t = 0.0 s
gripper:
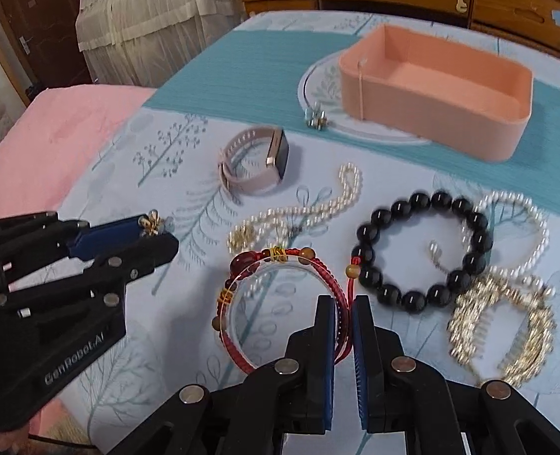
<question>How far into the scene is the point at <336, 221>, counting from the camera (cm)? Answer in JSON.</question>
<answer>{"estimate_cm": 21.4}</answer>
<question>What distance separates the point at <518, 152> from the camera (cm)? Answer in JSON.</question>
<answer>{"estimate_cm": 20.7}</answer>
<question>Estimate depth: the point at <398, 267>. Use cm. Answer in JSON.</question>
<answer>{"estimate_cm": 18.4}</answer>
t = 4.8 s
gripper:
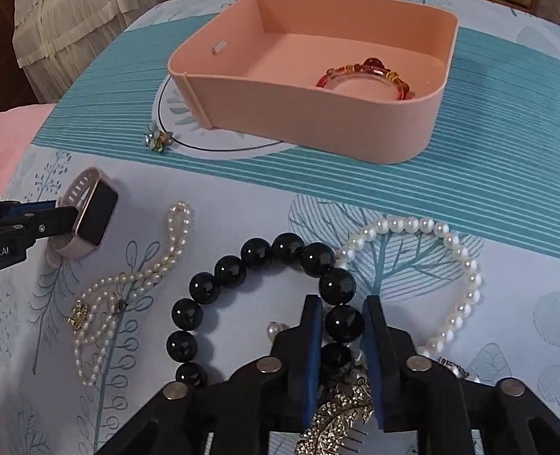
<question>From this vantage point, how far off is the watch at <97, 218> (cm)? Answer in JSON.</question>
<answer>{"estimate_cm": 18.0}</answer>
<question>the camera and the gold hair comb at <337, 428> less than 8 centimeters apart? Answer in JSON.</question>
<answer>{"estimate": false}</answer>
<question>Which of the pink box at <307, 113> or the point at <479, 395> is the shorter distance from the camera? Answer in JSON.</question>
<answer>{"estimate": "point at <479, 395>"}</answer>
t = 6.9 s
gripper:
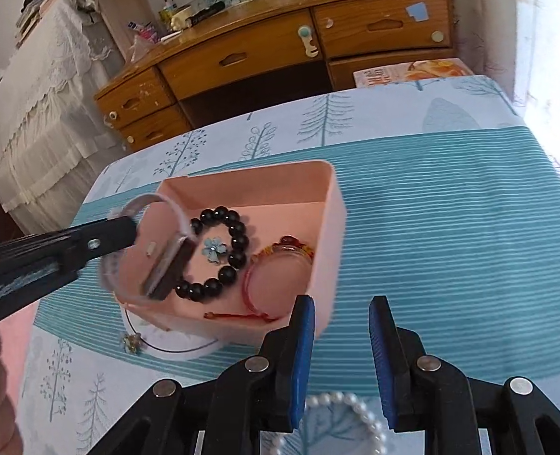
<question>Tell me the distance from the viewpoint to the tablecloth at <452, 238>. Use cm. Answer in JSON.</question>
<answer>{"estimate_cm": 19.2}</answer>
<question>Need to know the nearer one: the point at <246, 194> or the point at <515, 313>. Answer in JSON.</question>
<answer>{"estimate": "point at <515, 313>"}</answer>
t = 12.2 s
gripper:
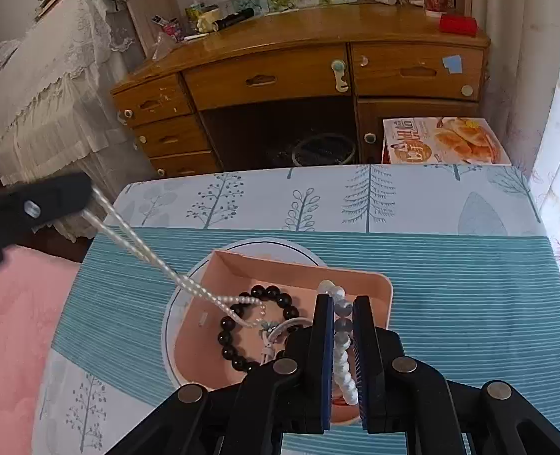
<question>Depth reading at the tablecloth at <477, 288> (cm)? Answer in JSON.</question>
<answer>{"estimate_cm": 25.0}</answer>
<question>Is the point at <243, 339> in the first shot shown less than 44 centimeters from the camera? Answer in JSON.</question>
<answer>{"estimate": true}</answer>
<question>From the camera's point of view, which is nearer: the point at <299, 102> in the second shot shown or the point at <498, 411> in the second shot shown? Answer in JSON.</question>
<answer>{"estimate": "point at <498, 411> in the second shot shown"}</answer>
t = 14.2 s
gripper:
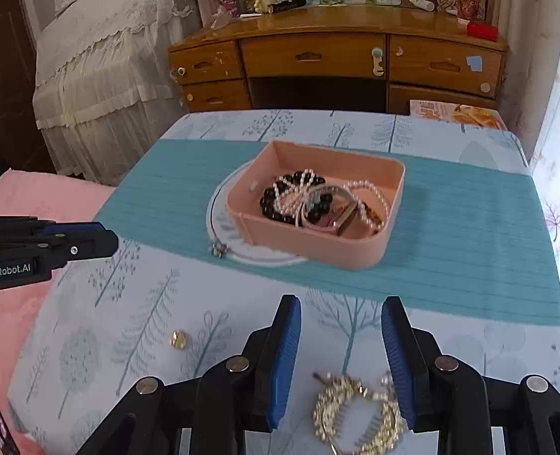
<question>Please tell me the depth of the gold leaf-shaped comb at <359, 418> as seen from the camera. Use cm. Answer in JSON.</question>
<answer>{"estimate_cm": 20.4}</answer>
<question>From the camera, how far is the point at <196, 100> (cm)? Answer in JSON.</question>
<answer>{"estimate_cm": 117.5}</answer>
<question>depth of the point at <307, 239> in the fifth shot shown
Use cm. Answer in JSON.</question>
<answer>{"estimate_cm": 29.3}</answer>
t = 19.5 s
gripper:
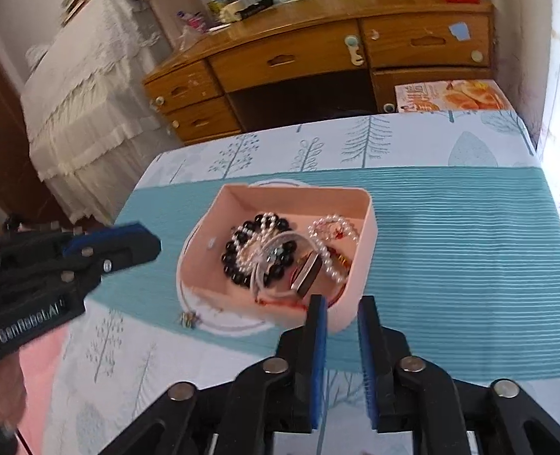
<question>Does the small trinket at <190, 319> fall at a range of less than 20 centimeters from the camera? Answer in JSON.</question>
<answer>{"estimate": false}</answer>
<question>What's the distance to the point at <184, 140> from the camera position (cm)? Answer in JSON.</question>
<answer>{"estimate_cm": 123.6}</answer>
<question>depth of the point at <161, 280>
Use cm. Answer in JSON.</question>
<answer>{"estimate_cm": 37.7}</answer>
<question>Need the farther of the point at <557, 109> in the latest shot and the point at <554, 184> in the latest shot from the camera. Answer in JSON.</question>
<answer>{"estimate": "point at <554, 184> in the latest shot"}</answer>
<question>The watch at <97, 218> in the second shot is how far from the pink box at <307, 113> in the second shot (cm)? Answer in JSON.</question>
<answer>{"estimate_cm": 14.9}</answer>
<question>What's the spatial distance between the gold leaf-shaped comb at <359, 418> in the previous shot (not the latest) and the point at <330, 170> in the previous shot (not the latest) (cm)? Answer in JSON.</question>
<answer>{"estimate_cm": 28.9}</answer>
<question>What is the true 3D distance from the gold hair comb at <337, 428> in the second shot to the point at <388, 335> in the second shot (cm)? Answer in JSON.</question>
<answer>{"estimate_cm": 5.4}</answer>
